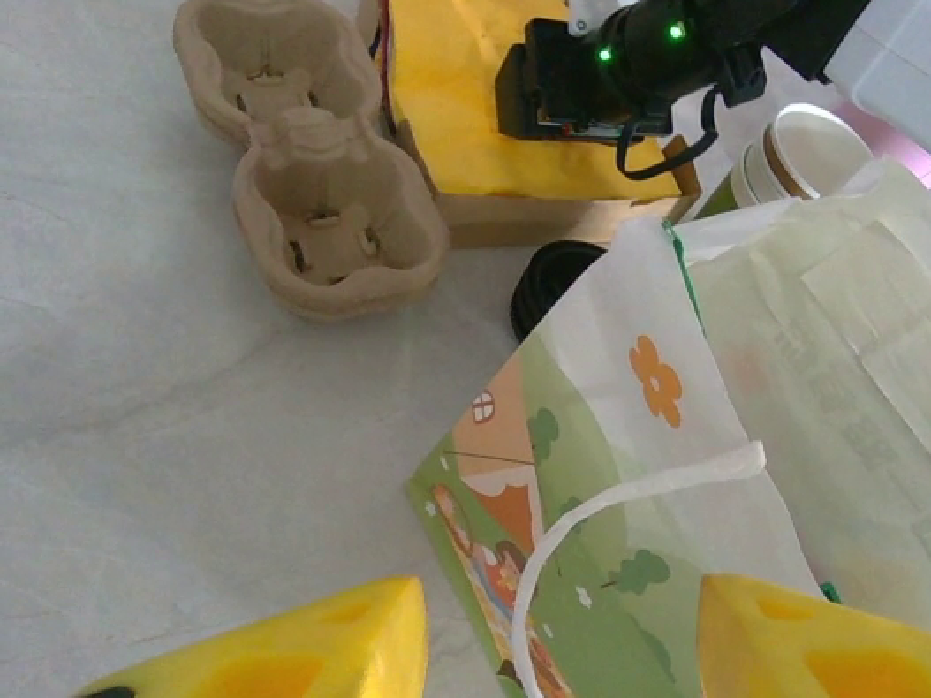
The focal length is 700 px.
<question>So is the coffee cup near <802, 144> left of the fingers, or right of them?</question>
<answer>right</answer>
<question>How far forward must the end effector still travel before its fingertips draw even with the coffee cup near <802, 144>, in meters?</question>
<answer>0.385m</answer>
